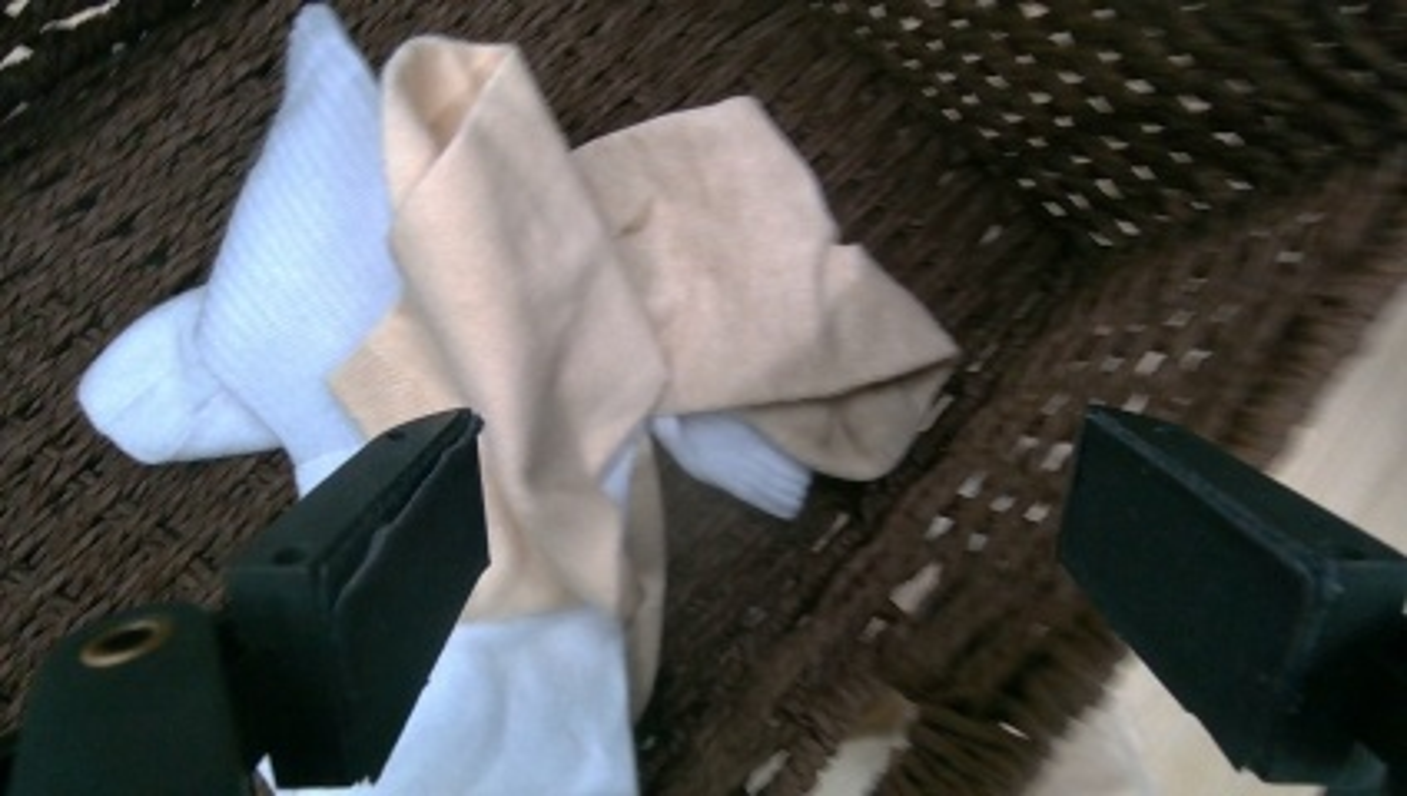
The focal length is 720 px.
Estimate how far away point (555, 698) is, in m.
0.175
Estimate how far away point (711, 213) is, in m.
0.195
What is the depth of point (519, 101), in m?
0.157
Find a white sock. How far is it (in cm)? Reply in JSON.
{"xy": [725, 456], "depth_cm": 19.9}
